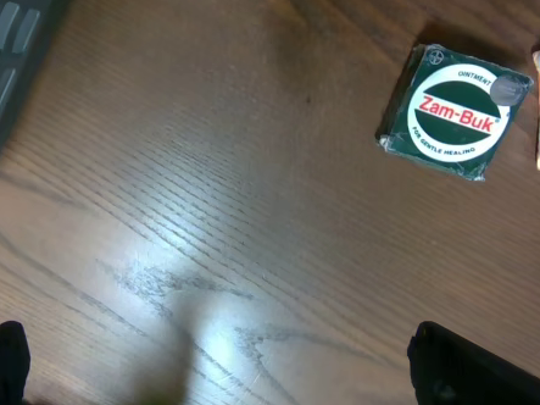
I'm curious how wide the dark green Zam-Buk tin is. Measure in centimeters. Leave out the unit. 6.5
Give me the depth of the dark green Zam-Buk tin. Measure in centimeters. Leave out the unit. 22.7
